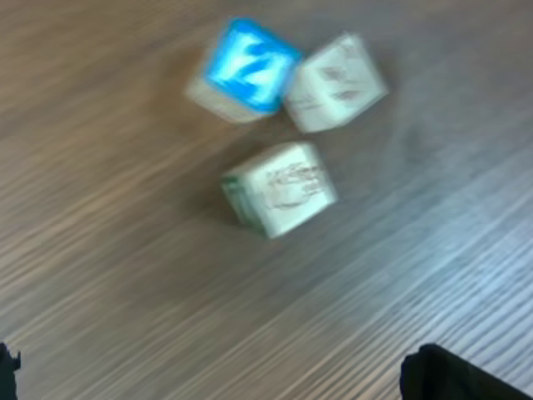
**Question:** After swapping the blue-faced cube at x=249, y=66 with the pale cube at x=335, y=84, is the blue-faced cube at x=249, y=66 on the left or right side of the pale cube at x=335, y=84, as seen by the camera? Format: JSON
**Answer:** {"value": "right"}

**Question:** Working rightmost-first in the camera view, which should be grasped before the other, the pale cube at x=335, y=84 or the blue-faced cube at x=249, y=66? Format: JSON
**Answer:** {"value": "the pale cube"}

